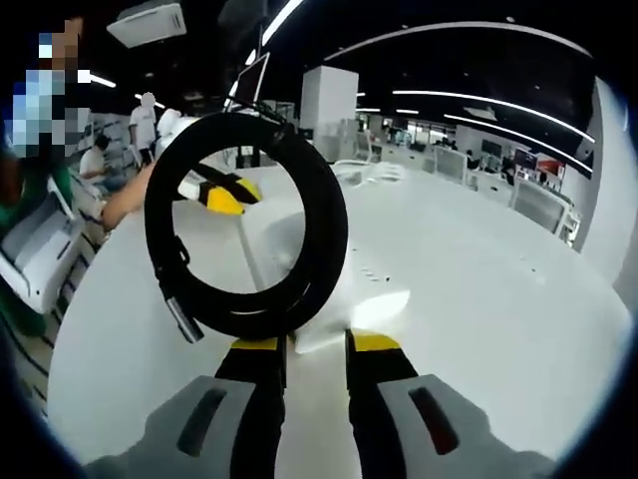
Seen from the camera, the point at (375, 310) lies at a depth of 131 millimetres.
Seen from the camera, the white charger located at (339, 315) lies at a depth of 118 millimetres.
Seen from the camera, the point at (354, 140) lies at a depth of 3395 millimetres.
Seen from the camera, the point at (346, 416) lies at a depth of 87 millimetres.
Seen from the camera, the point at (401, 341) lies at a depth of 133 millimetres.
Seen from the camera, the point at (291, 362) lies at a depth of 119 millimetres.
